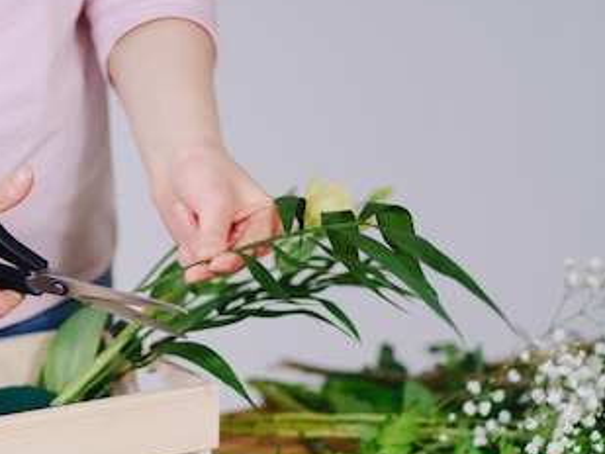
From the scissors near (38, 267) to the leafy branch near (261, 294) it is 0.19m.
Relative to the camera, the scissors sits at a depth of 1.57m.
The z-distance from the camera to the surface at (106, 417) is 1.54m.
